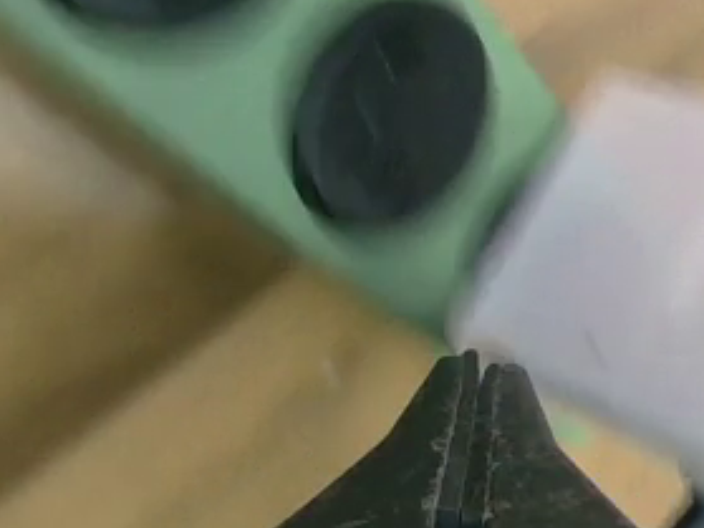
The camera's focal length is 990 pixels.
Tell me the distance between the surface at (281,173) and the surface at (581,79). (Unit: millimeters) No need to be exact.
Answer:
99 mm.
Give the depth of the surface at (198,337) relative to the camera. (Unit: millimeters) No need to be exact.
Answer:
168 mm.
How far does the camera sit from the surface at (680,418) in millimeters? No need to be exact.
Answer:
126 mm.
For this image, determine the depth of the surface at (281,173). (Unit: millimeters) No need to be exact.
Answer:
133 mm.
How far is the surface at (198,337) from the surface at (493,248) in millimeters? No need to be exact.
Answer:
50 mm.
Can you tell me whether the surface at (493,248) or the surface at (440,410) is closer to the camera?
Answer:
The surface at (440,410).
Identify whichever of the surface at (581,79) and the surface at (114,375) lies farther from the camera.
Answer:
The surface at (581,79).
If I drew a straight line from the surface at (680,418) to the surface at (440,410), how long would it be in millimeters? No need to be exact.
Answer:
33 mm.
